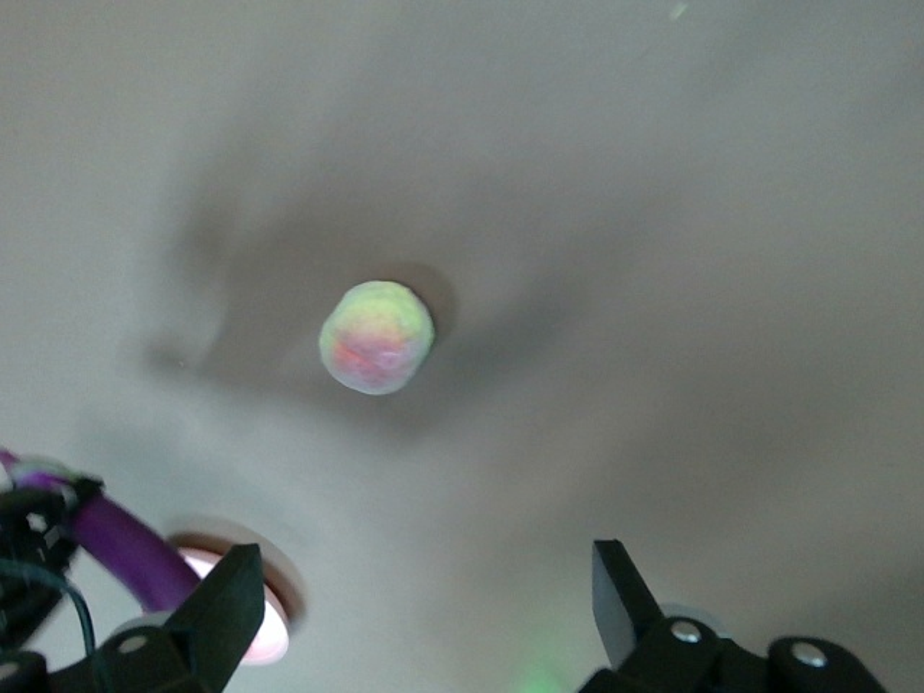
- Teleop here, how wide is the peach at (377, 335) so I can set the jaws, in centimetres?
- Roughly 7.1 cm
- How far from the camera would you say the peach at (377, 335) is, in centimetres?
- Roughly 36.1 cm
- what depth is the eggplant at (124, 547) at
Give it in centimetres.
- Roughly 39.6 cm
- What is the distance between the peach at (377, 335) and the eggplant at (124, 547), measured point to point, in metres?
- Roughly 0.243 m
